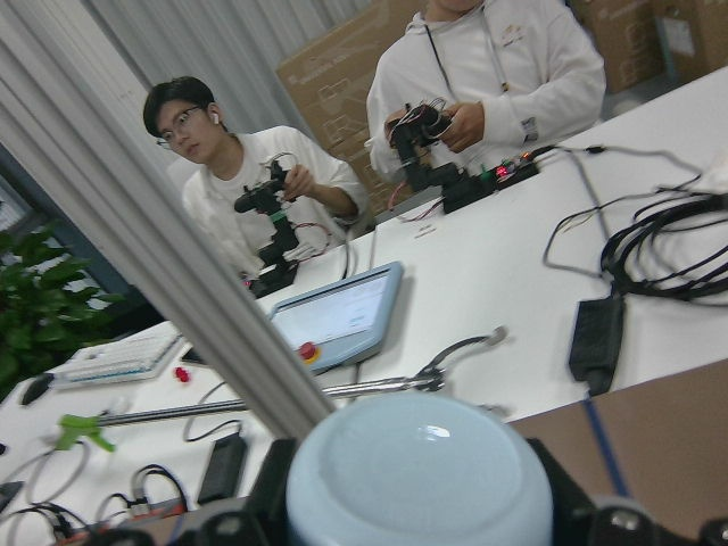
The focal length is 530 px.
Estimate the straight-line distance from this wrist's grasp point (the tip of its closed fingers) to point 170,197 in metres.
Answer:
0.301

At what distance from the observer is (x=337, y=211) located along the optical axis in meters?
1.382

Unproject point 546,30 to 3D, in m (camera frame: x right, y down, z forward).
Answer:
(0.404, -0.550, 1.204)

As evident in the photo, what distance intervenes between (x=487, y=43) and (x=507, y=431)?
1251 mm

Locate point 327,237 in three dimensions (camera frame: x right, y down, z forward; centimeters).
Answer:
(-10.4, -7.8, 126.0)

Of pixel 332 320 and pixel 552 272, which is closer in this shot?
pixel 552 272

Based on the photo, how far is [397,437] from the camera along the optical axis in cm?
12.8

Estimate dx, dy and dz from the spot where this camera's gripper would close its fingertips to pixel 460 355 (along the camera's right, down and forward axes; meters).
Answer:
(0.112, 0.058, 0.562)

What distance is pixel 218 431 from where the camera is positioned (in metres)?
0.847

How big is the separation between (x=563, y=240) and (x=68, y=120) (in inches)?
26.44

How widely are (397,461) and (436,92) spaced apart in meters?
1.265

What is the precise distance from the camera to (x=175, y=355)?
1.141 metres

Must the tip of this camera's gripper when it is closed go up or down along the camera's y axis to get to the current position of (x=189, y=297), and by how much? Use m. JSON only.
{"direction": "up", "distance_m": 0.038}

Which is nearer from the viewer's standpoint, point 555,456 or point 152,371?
point 555,456

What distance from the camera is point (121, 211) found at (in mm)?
375

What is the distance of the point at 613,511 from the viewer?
10.9 centimetres

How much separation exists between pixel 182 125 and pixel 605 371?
111.5 centimetres

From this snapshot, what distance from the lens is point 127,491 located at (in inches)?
33.30

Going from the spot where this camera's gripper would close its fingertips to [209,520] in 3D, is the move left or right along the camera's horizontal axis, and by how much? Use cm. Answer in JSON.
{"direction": "left", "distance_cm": 4.4}

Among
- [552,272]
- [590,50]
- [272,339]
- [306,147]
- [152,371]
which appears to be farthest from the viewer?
[306,147]

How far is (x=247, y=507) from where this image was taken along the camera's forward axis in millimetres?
115

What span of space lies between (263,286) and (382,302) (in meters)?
0.416

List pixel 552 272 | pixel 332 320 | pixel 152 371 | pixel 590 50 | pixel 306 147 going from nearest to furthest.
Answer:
1. pixel 552 272
2. pixel 332 320
3. pixel 152 371
4. pixel 590 50
5. pixel 306 147

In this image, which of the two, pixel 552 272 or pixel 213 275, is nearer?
pixel 213 275

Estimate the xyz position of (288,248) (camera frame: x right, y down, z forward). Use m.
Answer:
(-0.182, -0.047, 1.166)

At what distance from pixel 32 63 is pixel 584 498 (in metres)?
0.388

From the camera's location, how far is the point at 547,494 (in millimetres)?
117
